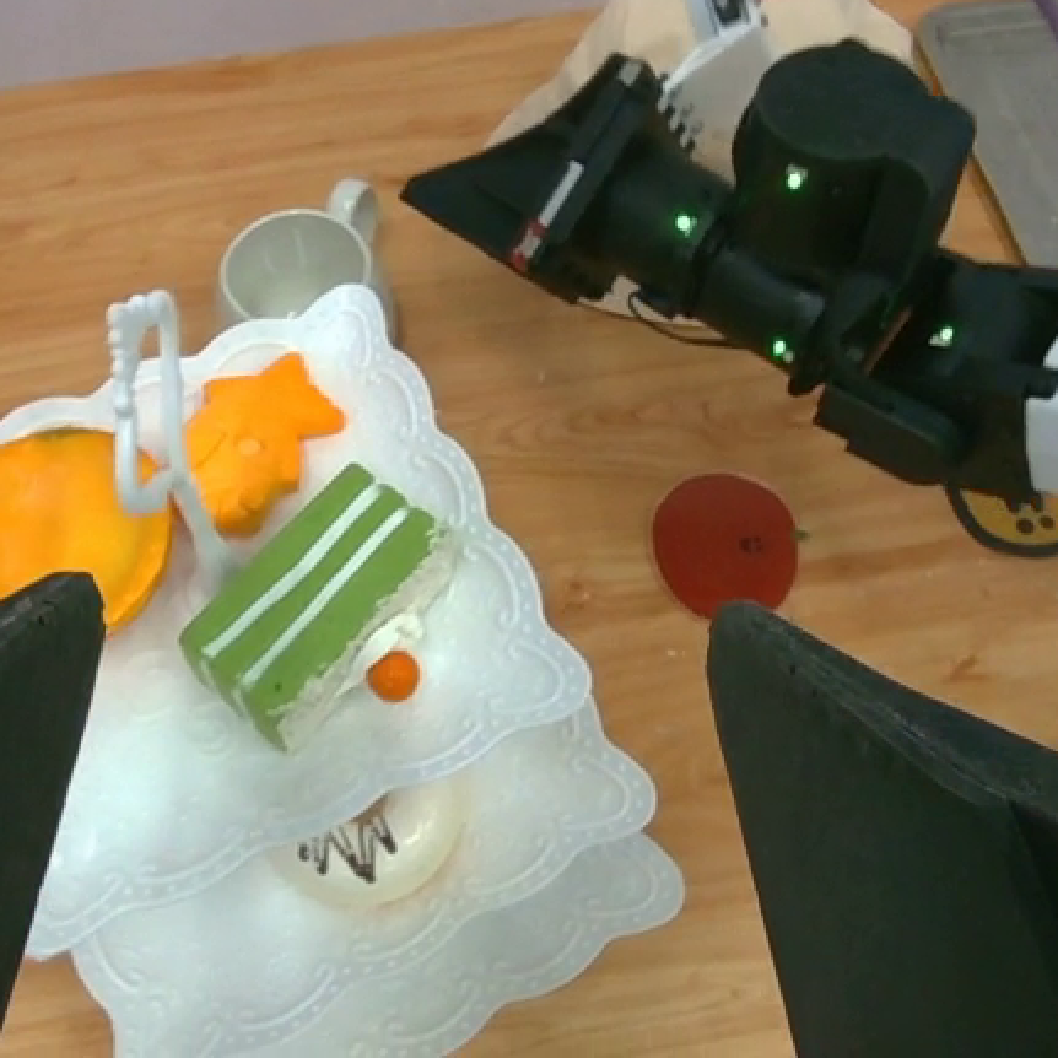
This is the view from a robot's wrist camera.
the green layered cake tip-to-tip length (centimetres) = 6.4
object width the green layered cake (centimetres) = 3.3
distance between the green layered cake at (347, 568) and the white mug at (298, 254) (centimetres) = 34.0
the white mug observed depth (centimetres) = 56.1
